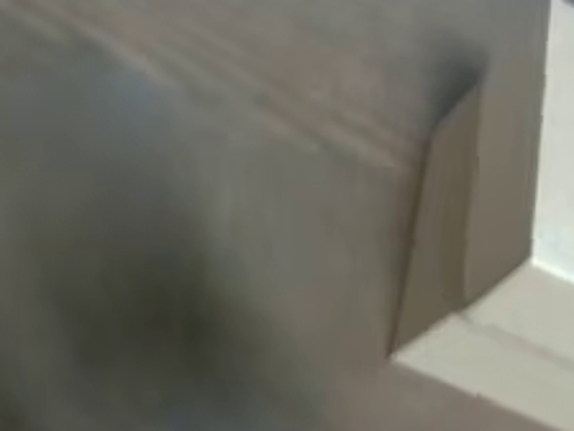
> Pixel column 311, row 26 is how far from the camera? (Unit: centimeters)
Approx. 44.5 cm.
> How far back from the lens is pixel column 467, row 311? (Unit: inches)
Approx. 12.2 in.
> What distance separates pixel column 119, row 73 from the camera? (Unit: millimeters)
Approx. 383 mm.
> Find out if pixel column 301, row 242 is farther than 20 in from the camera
No.
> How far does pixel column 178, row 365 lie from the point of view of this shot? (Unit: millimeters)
Approx. 326 mm.
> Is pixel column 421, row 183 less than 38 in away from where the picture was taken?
Yes.
